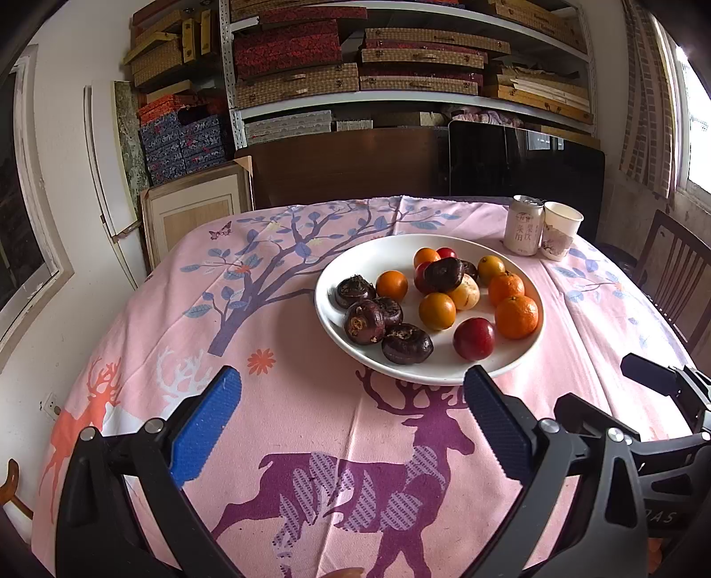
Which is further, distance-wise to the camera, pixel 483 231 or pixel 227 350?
pixel 483 231

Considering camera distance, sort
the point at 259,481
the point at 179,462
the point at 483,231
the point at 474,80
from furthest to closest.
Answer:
the point at 474,80 → the point at 483,231 → the point at 259,481 → the point at 179,462

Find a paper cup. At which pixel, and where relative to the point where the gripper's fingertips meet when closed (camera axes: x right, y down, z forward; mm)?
(561, 230), offset (331, -133, 199)

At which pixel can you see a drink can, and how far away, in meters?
(525,225), 0.359 meters

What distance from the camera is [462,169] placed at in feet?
3.297

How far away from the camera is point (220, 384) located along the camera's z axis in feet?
0.305

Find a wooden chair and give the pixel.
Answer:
[676, 276]

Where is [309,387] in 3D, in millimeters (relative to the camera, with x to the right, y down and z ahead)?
(-38, 85, 235)

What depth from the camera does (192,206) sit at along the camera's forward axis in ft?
3.569

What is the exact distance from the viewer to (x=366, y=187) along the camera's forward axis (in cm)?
113.0

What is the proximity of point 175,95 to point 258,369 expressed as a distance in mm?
1553

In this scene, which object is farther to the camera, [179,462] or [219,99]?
[219,99]

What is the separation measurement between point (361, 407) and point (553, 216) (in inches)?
15.50

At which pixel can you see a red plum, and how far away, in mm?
(473,339), 214 mm

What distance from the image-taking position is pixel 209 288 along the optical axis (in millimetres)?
376

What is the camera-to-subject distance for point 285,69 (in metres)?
0.796

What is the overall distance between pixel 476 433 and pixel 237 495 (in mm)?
194

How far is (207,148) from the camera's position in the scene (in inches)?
42.47

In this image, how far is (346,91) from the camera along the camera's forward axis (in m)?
0.921

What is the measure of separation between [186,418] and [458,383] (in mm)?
179

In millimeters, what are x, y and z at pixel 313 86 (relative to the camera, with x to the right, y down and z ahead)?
(-160, -856, 888)

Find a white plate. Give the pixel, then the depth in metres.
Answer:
(347, 258), 0.352 metres
